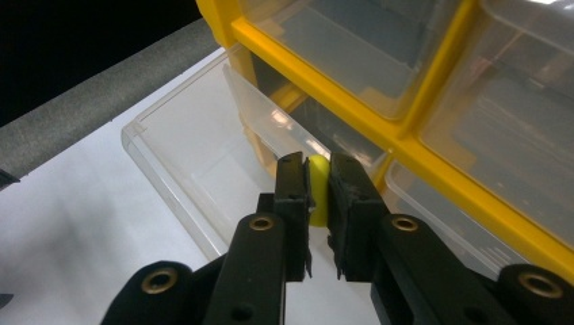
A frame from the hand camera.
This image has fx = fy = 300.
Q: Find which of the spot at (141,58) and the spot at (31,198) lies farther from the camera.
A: The spot at (141,58).
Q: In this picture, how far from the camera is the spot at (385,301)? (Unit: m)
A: About 0.069 meters.
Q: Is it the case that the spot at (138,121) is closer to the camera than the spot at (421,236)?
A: No.
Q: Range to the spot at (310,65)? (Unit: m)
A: About 0.154 meters.
